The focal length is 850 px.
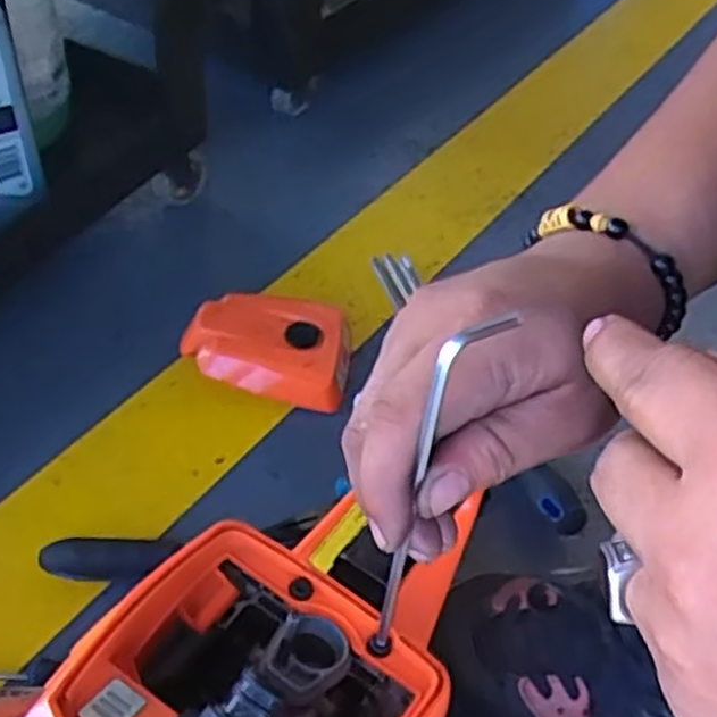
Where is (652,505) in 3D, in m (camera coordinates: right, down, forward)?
(0.068, 0.035, 0.204)

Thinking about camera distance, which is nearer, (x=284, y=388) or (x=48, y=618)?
(x=48, y=618)

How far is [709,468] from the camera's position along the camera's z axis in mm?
189

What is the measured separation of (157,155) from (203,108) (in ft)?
0.274

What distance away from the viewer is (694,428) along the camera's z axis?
0.196 metres

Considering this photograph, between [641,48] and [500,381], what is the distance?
3.139ft

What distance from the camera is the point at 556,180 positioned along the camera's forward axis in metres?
0.900

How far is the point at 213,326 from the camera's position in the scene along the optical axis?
0.661 meters

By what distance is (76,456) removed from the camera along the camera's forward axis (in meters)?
0.594

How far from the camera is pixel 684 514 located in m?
0.192

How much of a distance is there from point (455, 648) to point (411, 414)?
254mm

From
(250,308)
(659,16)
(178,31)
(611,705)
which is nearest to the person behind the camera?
(611,705)

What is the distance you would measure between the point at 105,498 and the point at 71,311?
157 millimetres

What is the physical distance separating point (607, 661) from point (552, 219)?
0.794 feet

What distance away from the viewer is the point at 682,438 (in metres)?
0.199

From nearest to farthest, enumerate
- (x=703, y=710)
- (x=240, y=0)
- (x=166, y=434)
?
(x=703, y=710) → (x=166, y=434) → (x=240, y=0)

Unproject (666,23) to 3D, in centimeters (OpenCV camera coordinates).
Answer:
(37.3, -40.6, 113.9)

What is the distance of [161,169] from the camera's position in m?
0.746

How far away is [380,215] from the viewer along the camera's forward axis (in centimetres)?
82.2

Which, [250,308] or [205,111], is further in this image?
[205,111]

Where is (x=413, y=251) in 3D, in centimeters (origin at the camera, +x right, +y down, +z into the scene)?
(4.8, -9.6, 79.9)

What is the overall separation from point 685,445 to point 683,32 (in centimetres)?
106.5
